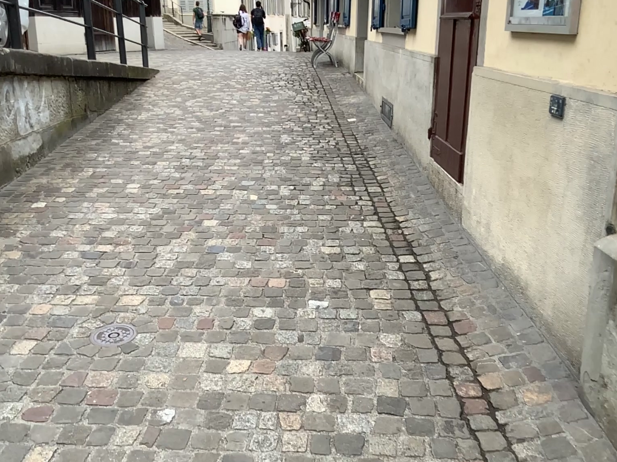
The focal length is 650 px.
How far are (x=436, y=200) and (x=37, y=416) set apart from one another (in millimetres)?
2855

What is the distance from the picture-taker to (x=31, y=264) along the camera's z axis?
3382 mm

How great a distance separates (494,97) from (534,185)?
0.71m

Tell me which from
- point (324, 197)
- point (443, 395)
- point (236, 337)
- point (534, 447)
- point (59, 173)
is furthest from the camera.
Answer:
point (59, 173)

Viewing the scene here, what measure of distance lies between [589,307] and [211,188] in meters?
2.99

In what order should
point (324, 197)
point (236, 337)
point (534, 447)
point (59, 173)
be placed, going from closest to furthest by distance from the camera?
1. point (534, 447)
2. point (236, 337)
3. point (324, 197)
4. point (59, 173)

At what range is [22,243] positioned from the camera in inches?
143

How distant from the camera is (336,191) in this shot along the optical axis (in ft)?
15.0

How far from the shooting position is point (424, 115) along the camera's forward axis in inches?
191

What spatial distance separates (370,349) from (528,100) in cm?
129

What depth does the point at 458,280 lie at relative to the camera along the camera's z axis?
3.22 m

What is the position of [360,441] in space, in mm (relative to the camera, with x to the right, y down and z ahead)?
(172, 689, 2136)

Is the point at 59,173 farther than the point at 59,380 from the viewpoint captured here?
Yes

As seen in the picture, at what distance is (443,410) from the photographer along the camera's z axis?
7.52ft

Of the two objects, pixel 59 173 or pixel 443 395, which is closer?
pixel 443 395

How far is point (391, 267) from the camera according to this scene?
133 inches

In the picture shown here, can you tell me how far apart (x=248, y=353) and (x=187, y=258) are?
102 cm

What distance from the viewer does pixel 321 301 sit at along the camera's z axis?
3.04 meters

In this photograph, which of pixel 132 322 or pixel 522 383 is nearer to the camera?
pixel 522 383

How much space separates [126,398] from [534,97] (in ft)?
6.70

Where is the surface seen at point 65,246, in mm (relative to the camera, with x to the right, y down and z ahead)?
(-1343, 85, 3616)

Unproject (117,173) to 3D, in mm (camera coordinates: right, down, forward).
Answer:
(-1461, -441, 4977)

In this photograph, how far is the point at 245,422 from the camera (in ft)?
7.26
